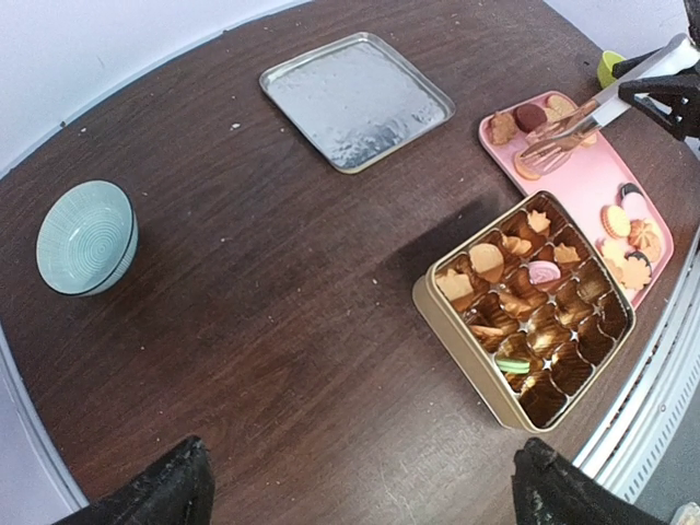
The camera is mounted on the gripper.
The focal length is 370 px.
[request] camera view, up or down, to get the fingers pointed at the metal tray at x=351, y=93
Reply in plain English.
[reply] Move the hand up.
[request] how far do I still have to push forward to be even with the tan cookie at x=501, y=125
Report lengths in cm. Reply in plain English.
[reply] About 39.2 centimetres.
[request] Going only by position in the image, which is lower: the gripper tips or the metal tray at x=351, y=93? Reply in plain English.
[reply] In the image, the gripper tips appear lower than the metal tray at x=351, y=93.
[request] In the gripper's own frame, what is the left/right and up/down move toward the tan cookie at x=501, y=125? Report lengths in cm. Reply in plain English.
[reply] You'd move 17.2 centimetres to the right and 8.6 centimetres up.
